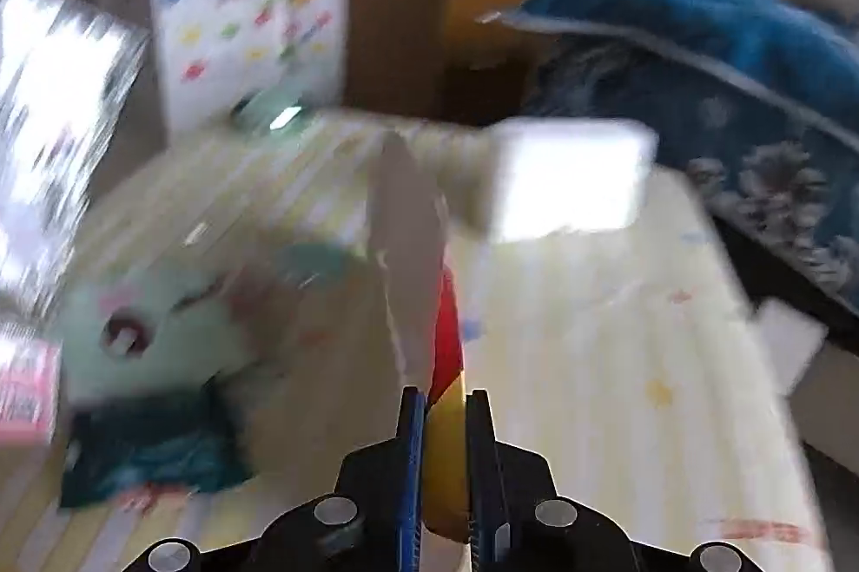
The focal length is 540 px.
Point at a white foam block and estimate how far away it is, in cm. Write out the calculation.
Location: (555, 174)
Endpoints: (568, 119), (568, 231)
Size in pixels = 231 - 119 = 112 px
True size: about 6.8 cm
Depth = focal length * true size / size in pixels = 540 * 6.8 / 112 = 32.8 cm
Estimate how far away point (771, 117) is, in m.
0.43
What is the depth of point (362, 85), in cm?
158.5
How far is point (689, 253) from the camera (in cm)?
33.2
